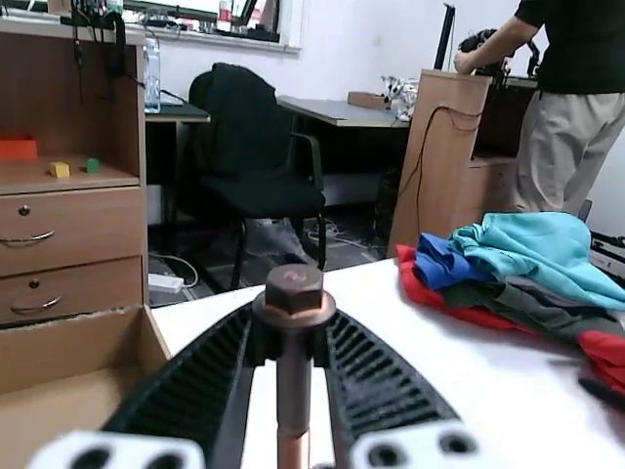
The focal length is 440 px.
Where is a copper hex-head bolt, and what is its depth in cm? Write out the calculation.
Pixel: (283, 293)
Opposite edges: (266, 289), (322, 289)
Apparent size = 322 − 266 = 56 px
Actual size ≈ 1.6 cm
Depth = focal length × actual size / apparent size = 440 × 1.6 / 56 = 12.6 cm
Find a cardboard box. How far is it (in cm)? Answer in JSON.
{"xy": [68, 370], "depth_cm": 33.6}
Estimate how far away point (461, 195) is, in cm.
200.8
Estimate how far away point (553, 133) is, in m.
1.43
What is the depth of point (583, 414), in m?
0.37
